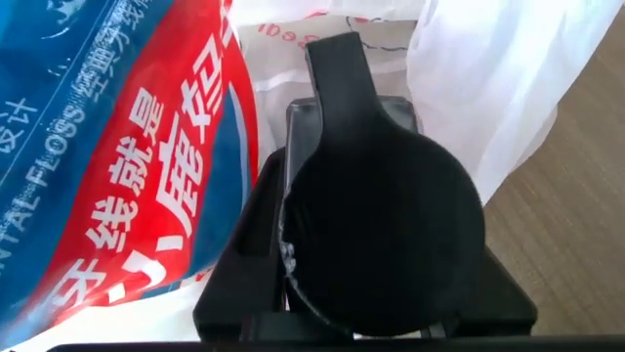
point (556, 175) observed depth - 20.6 centimetres
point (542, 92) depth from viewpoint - 12.9 centimetres
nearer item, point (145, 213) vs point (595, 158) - point (145, 213)
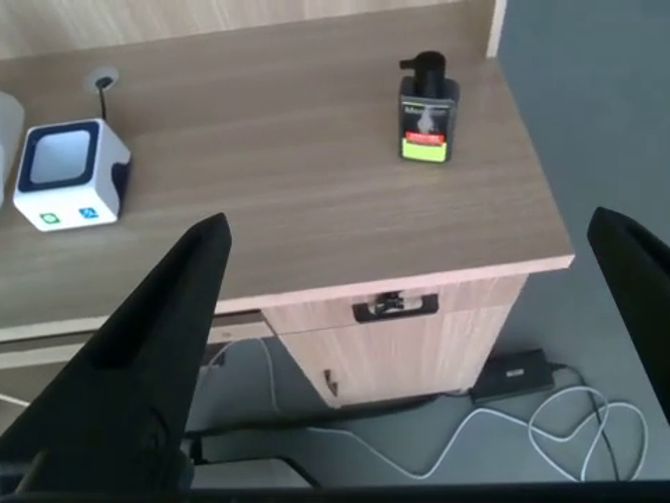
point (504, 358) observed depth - 111.3 centimetres
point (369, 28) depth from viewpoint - 70.5 centimetres
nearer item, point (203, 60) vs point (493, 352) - point (203, 60)
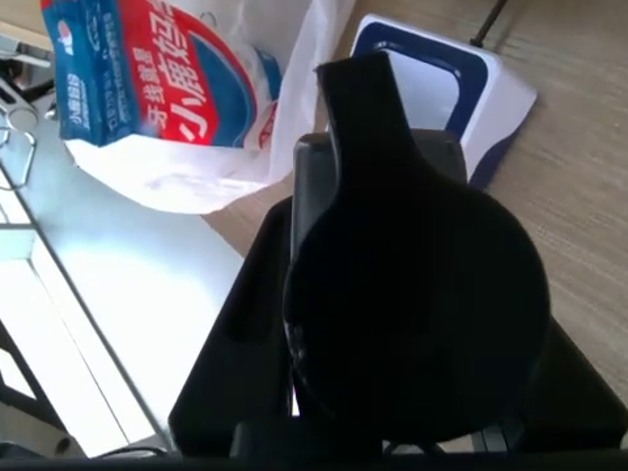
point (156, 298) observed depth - 185.6 centimetres
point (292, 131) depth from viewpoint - 29.9 centimetres
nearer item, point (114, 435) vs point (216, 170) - point (216, 170)
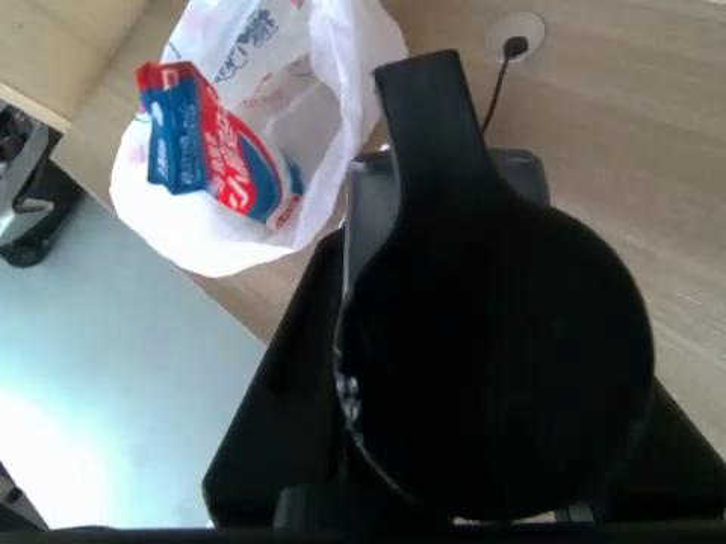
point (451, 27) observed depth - 52.2 centimetres
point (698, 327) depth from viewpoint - 34.6 centimetres
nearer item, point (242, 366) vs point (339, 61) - point (339, 61)
